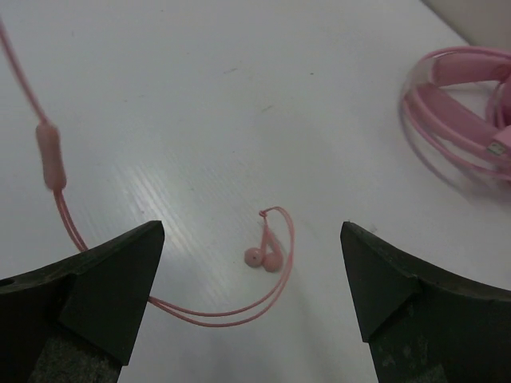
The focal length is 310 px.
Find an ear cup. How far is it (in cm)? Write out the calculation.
Location: (254, 255)
Edges: (244, 257), (264, 257)
Apparent size = 264 - 244 = 20 px
True size ≈ 1.8 cm
Distance = focal length · true size / apparent size = 310 · 1.8 / 20 = 27.9 cm
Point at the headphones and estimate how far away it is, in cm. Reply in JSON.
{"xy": [437, 116], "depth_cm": 31.9}
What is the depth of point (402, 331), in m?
0.09
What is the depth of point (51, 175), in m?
0.28
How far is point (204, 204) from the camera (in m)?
0.29
